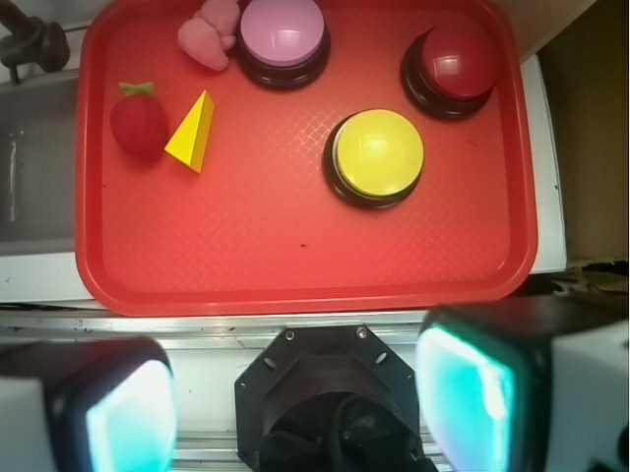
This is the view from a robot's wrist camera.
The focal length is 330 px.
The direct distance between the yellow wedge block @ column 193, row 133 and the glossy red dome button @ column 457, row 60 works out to 23.3 centimetres.
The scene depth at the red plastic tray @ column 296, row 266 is 29.1 centimetres.
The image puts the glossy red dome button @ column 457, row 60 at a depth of 26.8 centimetres.
